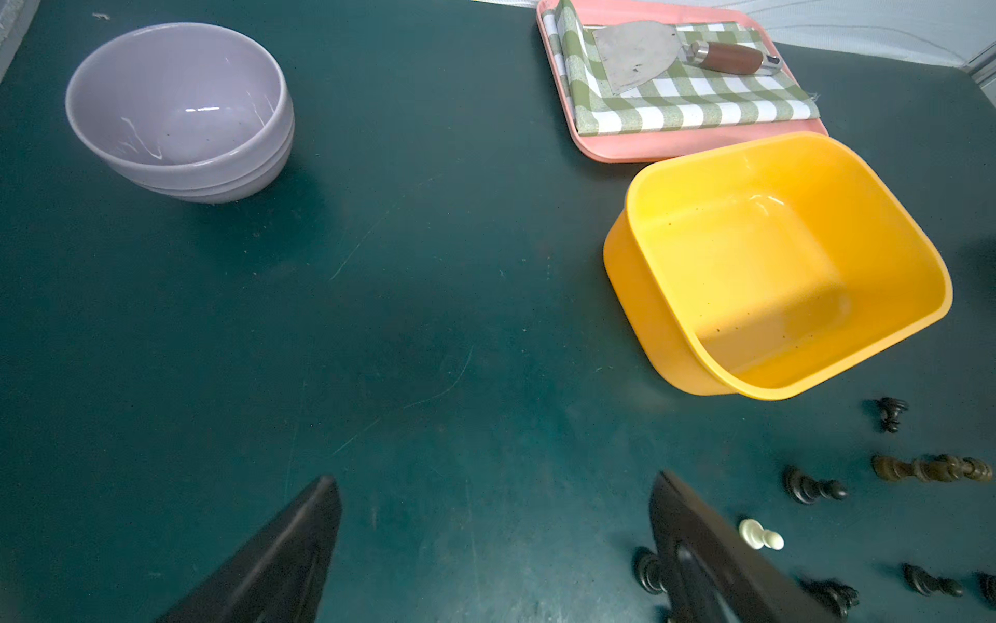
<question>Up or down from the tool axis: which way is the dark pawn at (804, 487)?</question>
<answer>In the end effector's frame, the vertical direction toward the dark pawn at (804, 487) is down.</answer>
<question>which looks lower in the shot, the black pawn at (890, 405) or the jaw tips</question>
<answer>In the shot, the jaw tips appear lower than the black pawn at (890, 405).</answer>
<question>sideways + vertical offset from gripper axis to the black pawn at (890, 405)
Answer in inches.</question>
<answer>It's 12.3 inches right and 4.0 inches down.</answer>
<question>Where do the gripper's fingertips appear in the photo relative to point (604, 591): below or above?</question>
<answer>In the photo, the gripper's fingertips are above point (604, 591).</answer>
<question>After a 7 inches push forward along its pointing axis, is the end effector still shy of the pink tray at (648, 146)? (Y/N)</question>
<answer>Y</answer>
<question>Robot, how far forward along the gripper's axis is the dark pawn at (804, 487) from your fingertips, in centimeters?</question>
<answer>Still 9.8 centimeters.</answer>
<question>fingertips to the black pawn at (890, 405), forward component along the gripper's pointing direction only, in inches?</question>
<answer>Around 5.8 inches forward.</answer>
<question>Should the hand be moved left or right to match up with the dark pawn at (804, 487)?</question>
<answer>Pretty sure it's right.</answer>
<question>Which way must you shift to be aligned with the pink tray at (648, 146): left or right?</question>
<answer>I'd say right.</answer>
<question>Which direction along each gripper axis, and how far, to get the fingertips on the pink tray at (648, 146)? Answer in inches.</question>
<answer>It's 5.9 inches right, 2.5 inches up and 11.9 inches forward.</answer>
